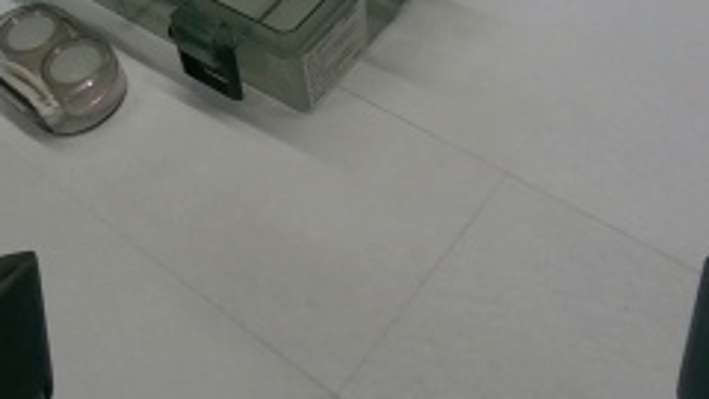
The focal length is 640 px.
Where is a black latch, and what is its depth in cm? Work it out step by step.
Position in the image: (205, 48)
Edge pixels: (168, 32), (237, 71)
Apparent span = sqrt((237 - 168)^2 + (71 - 32)^2) = 79 px
Actual span ≈ 2.9 cm
Depth = focal length * actual span / apparent span = 640 * 2.9 / 79 = 23.5 cm
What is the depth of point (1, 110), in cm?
25.8
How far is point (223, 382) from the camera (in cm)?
19.3
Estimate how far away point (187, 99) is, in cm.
24.7
